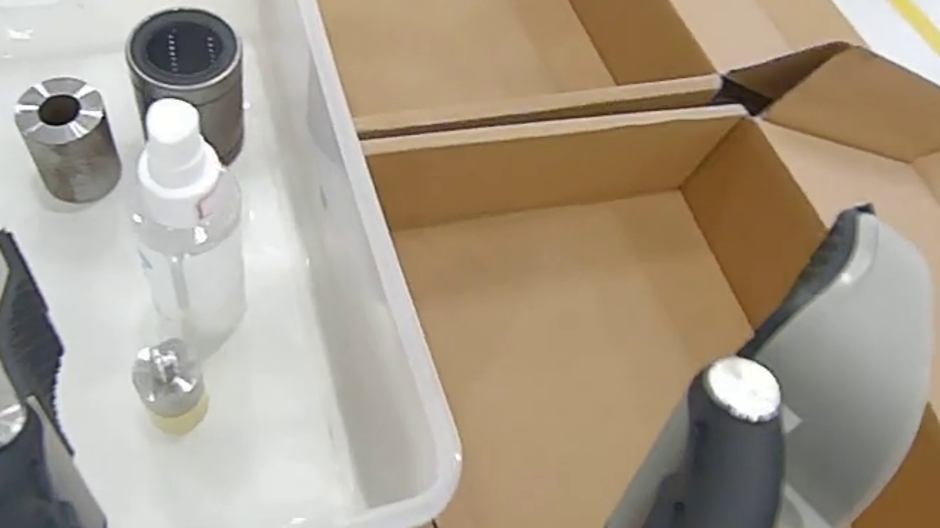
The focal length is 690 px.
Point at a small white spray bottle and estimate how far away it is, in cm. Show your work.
Position in the image: (185, 221)
Edges: (136, 228), (240, 225)
Span in the image = √((240 − 136)² + (228 − 225)²) = 104 px
Real span ≈ 3.5 cm
Distance = focal length × real span / span in the image = 690 × 3.5 / 104 = 23.2 cm
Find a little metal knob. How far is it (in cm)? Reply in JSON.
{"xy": [168, 382], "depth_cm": 25.2}
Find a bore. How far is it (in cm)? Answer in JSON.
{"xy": [59, 111], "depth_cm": 31.4}
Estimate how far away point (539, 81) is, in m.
0.427
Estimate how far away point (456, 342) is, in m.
0.328
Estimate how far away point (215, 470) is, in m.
0.285
